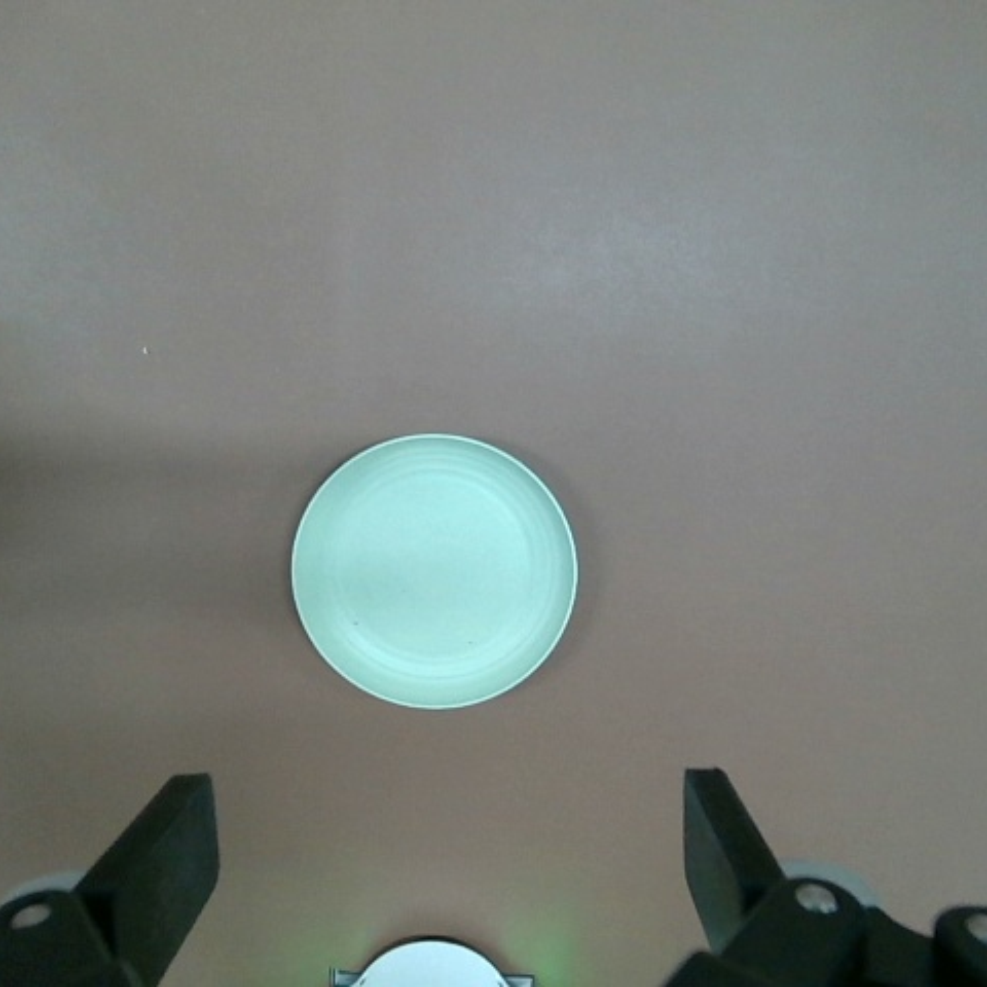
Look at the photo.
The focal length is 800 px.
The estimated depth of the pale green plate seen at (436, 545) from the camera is 25.2 in.
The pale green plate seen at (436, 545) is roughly 8.8 in across.
